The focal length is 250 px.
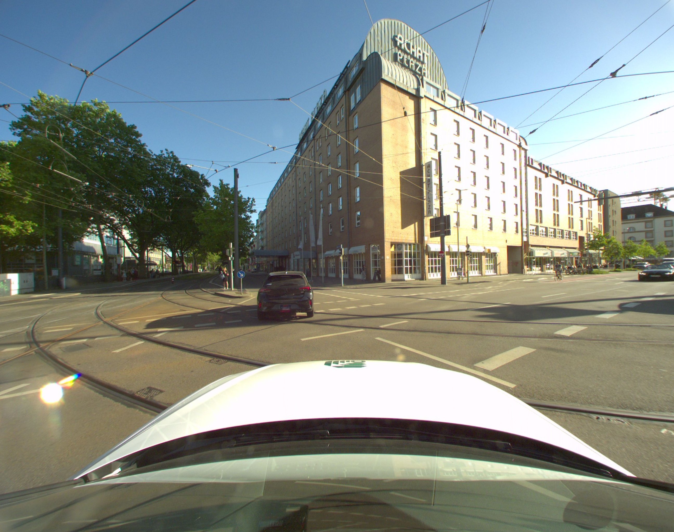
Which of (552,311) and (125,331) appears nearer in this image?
(125,331)

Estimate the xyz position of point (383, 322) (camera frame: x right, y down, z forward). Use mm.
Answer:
(1140, 1572, 6953)

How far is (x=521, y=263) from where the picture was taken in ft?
130

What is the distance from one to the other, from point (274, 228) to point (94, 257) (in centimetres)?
5453

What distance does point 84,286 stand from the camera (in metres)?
26.5

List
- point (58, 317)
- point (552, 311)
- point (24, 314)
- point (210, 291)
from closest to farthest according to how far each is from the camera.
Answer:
point (552, 311), point (58, 317), point (24, 314), point (210, 291)

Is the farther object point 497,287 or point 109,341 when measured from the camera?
point 497,287

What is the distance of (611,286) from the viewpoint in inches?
619

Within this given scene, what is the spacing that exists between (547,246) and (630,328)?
49007 mm

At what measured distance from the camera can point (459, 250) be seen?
90.0 ft

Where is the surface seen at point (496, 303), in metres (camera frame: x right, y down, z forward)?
(6.05, 1.51, 9.88)

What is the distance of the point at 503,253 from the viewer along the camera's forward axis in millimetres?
35750

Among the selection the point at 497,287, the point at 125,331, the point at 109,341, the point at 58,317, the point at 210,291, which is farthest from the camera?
the point at 210,291

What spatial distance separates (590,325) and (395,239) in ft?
62.6

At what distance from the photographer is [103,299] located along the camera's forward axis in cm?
1629

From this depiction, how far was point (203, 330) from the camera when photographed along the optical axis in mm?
6776

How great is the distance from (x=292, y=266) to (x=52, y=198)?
125 ft

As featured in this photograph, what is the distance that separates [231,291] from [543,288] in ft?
67.8

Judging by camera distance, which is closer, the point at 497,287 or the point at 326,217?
the point at 497,287

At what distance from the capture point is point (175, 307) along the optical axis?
11.2 m

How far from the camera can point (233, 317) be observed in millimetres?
8446

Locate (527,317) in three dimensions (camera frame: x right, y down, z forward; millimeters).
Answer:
(5183, 1467, 7031)

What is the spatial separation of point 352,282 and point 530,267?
34997 mm
